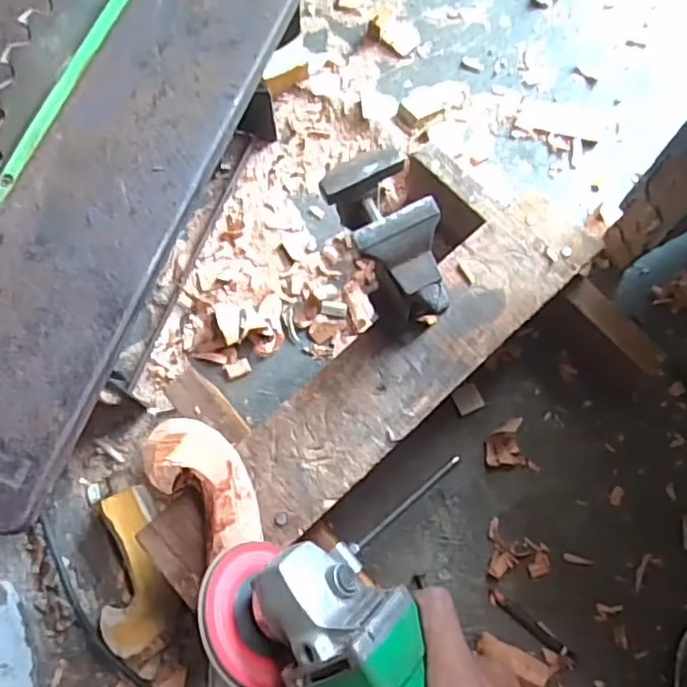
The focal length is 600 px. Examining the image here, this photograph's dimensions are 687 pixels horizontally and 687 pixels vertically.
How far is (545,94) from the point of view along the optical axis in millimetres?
638

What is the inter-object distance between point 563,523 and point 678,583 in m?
0.10

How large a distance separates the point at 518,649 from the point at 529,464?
0.491 feet

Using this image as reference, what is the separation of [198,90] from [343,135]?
28.1cm

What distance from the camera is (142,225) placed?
34.2 cm

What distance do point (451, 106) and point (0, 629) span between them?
2.098 feet

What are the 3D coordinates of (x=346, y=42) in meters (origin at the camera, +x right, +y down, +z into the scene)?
(0.004, -0.332, 0.661)

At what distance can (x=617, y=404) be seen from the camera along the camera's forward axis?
21.49 inches

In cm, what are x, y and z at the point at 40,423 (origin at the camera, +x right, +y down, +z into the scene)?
(-15.5, 4.1, 30.8)

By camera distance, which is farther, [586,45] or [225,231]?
[586,45]

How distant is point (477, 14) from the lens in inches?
26.39

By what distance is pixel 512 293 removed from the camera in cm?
46.3

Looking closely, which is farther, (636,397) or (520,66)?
(520,66)

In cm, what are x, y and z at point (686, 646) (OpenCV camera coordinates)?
(27.2, 24.0, 47.5)

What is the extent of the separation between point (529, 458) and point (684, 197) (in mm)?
248

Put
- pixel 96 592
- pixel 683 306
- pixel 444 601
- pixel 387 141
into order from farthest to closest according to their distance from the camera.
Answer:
1. pixel 387 141
2. pixel 683 306
3. pixel 96 592
4. pixel 444 601

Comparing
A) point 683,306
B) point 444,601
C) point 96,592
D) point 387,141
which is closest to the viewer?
point 444,601

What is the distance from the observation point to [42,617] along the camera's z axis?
1.638ft

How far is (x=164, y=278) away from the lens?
58.5cm

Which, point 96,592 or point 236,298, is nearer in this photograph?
point 96,592

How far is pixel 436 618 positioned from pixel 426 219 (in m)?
0.24

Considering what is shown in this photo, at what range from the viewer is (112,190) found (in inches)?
13.72

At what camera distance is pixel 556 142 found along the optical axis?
62.2 centimetres
